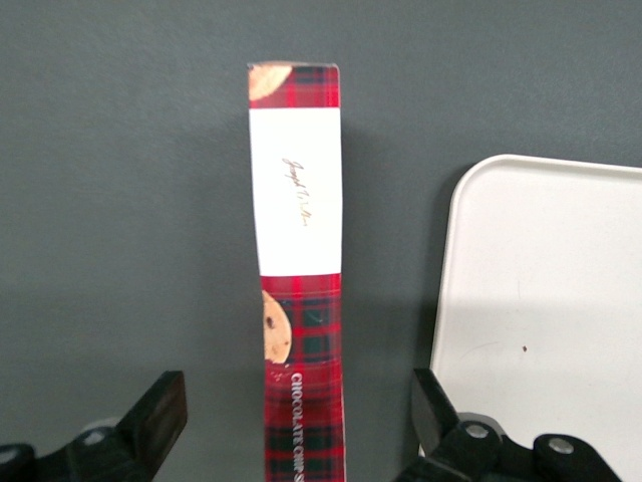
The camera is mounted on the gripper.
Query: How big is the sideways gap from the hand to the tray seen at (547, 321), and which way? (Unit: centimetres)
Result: To line the gripper up with the tray seen at (547, 321), it needs to move 16.8 cm right.
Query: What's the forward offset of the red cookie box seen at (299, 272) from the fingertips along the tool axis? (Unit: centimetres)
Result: The fingertips would come level with the red cookie box seen at (299, 272) after a forward move of 1.1 cm.
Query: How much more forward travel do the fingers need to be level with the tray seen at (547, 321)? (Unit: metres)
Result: The axial distance from the jaws to the tray seen at (547, 321) is 0.103 m.
